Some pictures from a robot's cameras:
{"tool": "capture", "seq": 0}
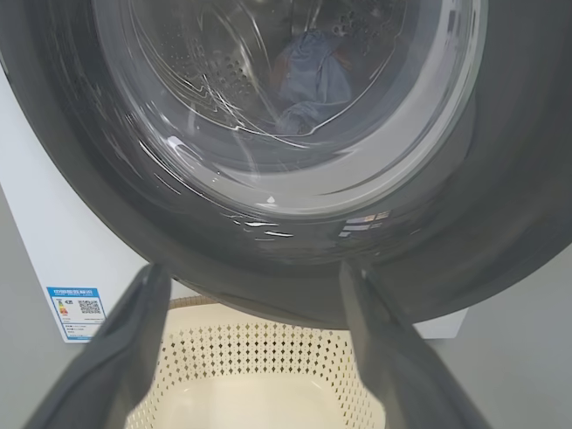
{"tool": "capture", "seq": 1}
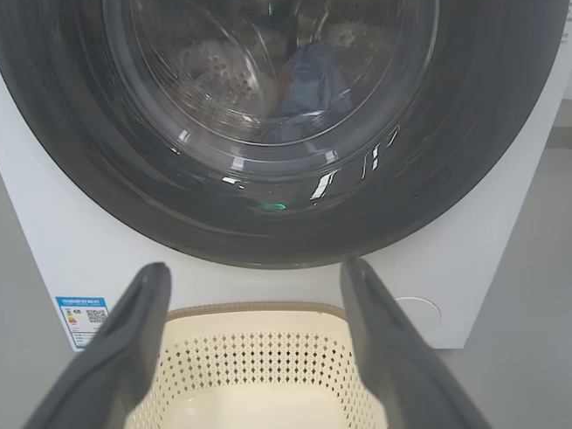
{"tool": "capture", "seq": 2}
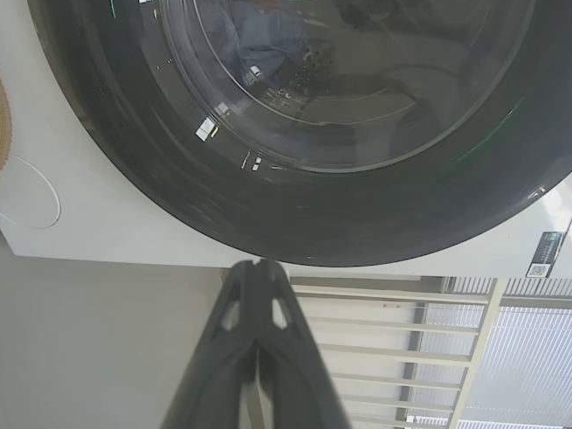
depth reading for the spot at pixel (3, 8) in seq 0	298 mm
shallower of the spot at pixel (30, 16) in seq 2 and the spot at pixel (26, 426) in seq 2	the spot at pixel (30, 16) in seq 2
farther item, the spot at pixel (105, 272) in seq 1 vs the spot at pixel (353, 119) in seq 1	the spot at pixel (105, 272) in seq 1
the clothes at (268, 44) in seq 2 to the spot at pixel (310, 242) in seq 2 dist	188 mm
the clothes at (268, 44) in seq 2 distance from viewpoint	380 mm
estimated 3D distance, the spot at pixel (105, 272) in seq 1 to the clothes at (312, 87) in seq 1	327 mm
